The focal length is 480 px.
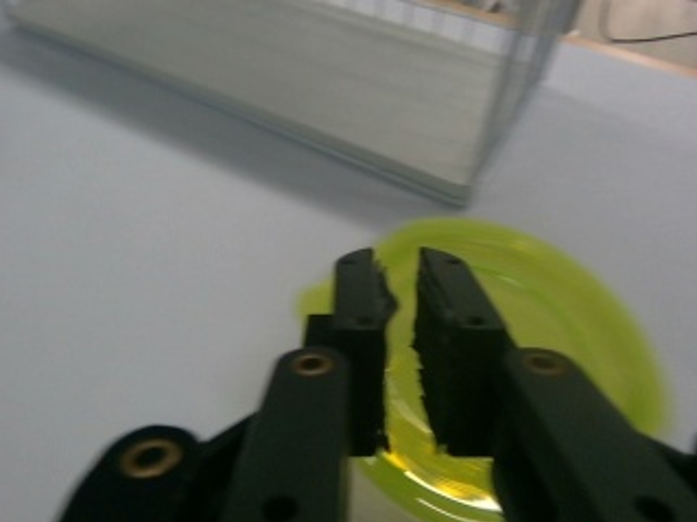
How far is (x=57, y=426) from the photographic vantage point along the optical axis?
0.19 metres

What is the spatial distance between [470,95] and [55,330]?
10.97 inches

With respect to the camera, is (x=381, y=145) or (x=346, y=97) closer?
(x=381, y=145)

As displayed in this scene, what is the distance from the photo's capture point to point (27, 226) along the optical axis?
0.847ft

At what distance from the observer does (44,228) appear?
0.26 metres

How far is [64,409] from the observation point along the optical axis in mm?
198

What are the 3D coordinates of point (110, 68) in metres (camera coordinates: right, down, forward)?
(-0.176, -0.142, 0.352)

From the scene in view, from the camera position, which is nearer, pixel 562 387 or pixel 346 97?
pixel 562 387

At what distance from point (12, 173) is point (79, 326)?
12.7 centimetres

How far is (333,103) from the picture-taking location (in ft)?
1.01

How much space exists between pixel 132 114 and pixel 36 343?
171 mm

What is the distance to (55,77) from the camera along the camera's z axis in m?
0.34

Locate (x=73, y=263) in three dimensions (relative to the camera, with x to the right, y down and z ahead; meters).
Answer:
(-0.140, 0.001, 0.243)

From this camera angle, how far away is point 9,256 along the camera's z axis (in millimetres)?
245

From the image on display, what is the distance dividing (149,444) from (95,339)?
182 millimetres

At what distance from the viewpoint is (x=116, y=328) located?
0.22m

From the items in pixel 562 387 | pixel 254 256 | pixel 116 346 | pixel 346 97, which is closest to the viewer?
pixel 562 387

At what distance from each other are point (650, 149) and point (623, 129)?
0.02 m

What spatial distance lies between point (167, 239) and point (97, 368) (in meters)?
0.07

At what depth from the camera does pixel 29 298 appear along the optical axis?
9.07 inches

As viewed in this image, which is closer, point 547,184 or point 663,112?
point 547,184

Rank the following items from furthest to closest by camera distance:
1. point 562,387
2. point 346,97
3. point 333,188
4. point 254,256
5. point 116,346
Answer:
1. point 346,97
2. point 333,188
3. point 254,256
4. point 116,346
5. point 562,387

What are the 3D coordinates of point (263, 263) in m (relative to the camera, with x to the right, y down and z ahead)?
(-0.044, 0.001, 0.245)
